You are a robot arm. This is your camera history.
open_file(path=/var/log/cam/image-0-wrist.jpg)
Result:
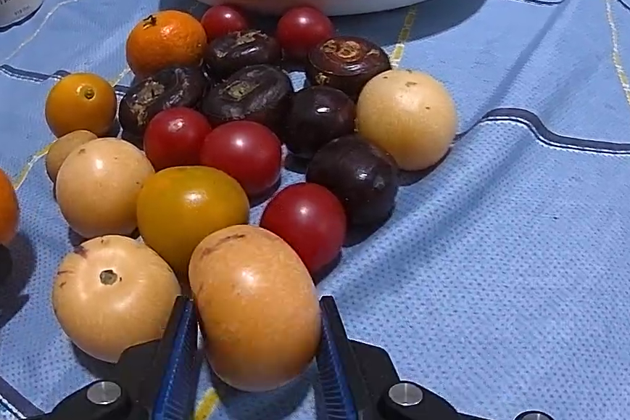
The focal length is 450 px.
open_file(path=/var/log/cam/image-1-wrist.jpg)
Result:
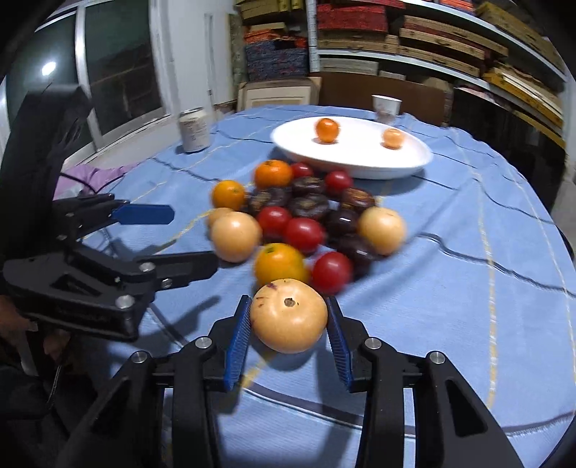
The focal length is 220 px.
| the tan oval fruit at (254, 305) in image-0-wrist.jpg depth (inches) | 4 |
